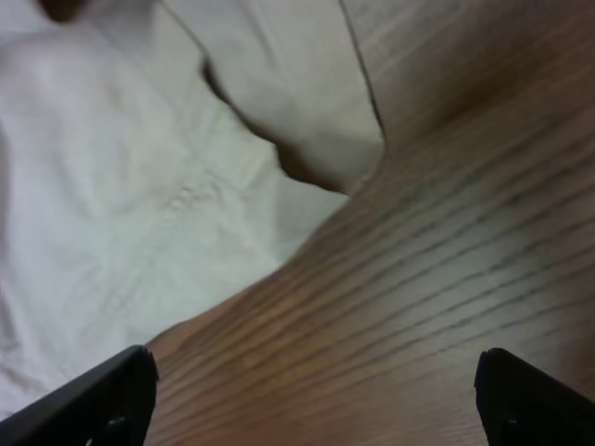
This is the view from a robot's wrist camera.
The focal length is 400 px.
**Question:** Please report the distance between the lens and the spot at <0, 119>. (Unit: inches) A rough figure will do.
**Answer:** 8

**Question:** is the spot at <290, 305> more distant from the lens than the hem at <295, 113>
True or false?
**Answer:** true

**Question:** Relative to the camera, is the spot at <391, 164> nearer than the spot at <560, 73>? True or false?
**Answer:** false

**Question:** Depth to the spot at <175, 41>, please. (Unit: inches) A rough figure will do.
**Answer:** 6

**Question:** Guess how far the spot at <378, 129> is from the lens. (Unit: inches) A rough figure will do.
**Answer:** 6

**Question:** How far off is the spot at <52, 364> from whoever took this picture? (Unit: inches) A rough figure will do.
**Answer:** 10

